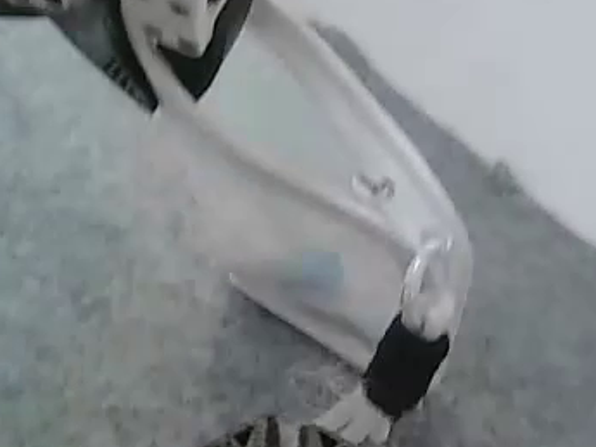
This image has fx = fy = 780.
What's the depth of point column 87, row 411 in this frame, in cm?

31.6

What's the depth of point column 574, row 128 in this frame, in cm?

52.8

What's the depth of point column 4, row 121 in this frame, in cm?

47.8

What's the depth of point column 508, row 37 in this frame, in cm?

56.6

